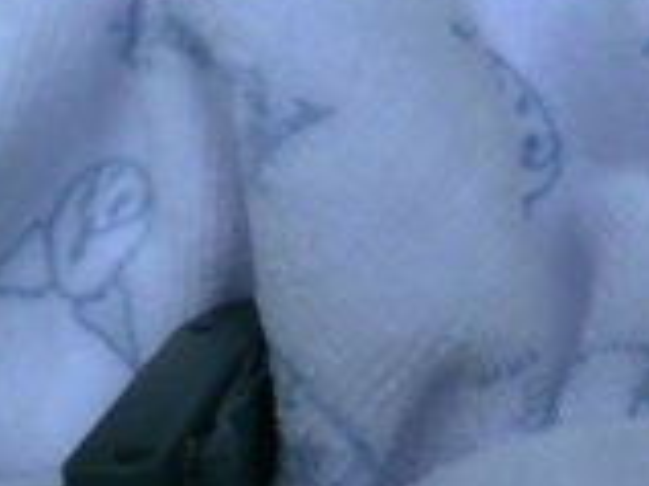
How much is the distance from the surface at x=630, y=316 to the surface at x=104, y=177 (cm)? Digits only.
6.3
How much is the distance from the surface at x=214, y=222 to the surface at x=381, y=341 (cm)? Digits only.
2.6
How much is the distance from the surface at x=189, y=222 to the surface at x=316, y=153 (cm)? Digits only.
2.0
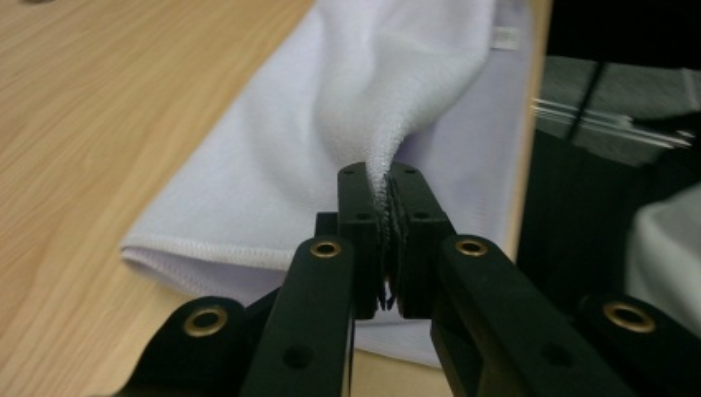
How much is the distance from the surface at x=182, y=310 to the surface at x=476, y=239 (cm)? Digits only.
6.1
How much is the distance from the surface at x=109, y=344 to the surface at x=637, y=172 (cm)? Digits only.
40.7
How much is the distance from the surface at x=419, y=215 to the surface at x=19, y=267 (cm)? Digits only.
23.6
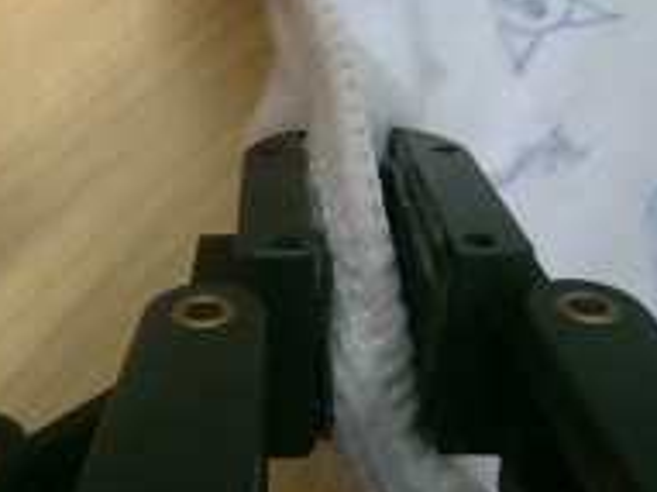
How much is the distance from the surface at x=490, y=325 to the surface at x=225, y=311 (cm)? Digits only.
2.9
How much is the distance from the surface at x=534, y=459 to the surface at x=442, y=180 (cm)? Digits only.
3.6
How much is the distance from the surface at x=472, y=283 to the surface at x=42, y=77 (cm)? Digits only.
9.4
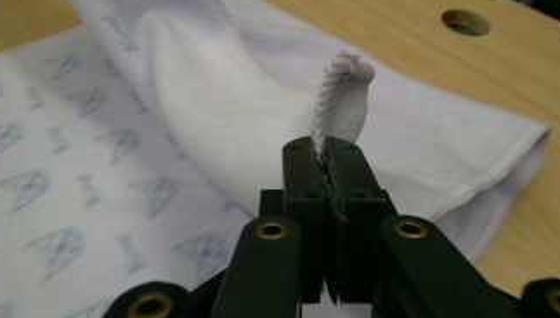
How much is the distance from the surface at x=47, y=63 to the surface at x=146, y=18 (cm)? Digits only.
13.0
How much is the distance from the surface at x=129, y=127 to the surface at x=65, y=70 (cm)? Digits only.
9.0
How much is the distance from the surface at x=344, y=192 to the surface at x=364, y=245 (cm)? Digits only.
1.2
